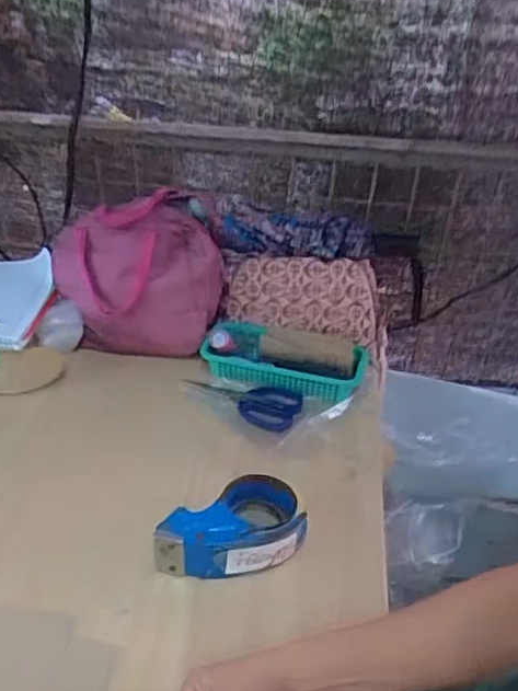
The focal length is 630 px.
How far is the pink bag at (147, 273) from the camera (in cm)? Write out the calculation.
Edge pixels: (52, 273), (223, 273)
Actual size parallel to the image plane ≈ 25.1 cm
Size in pixels = 223 - 52 = 171 px
Distance = focal length × actual size / size in pixels = 630 × 25.1 / 171 = 92.5 cm
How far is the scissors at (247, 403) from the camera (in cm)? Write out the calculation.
Edge pixels: (185, 384), (303, 398)
Actual size parallel to the image plane ≈ 16.8 cm
Size in pixels = √((303 - 185)² + (398 - 384)²) = 119 px
Distance = focal length × actual size / size in pixels = 630 × 16.8 / 119 = 88.9 cm
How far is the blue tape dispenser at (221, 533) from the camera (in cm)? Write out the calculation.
Edge pixels: (157, 570), (298, 499)
Actual size parallel to the image plane ≈ 17.3 cm
Size in pixels = √((298 - 157)² + (570 - 499)²) = 158 px
Distance = focal length × actual size / size in pixels = 630 × 17.3 / 158 = 69.0 cm
